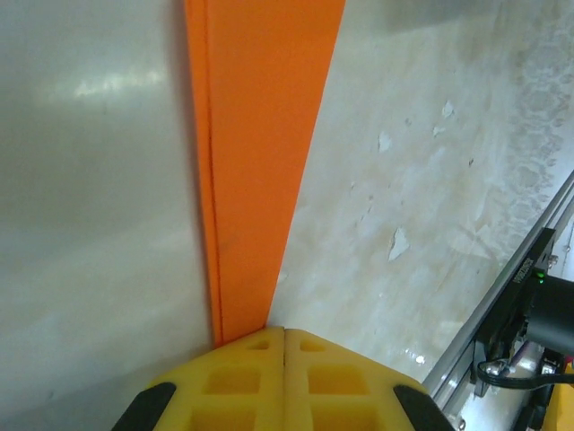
Input: Estimate how far from the lens pixel x=186, y=369 is. Use cm. Roughly is fine. Spell it out.
Output: Seven centimetres.
Input: camera-to-pixel x=351, y=343 minus camera-to-folded paper seen at x=260, y=162 (cm)? Roughly is fine. Spell it out.
Output: Five centimetres.
Input: Tell me if pixel x=53, y=254 is nearer to the camera than 2 centimetres.
Output: Nope.
Input: How much distance separates the camera from pixel x=92, y=189 (cm)? Roughly is fine. Spell it out.
Output: Six centimetres.
Input: Camera-to-pixel x=218, y=224 range (cm)? Roughly is fine. Spell it out.
Output: Seven centimetres.
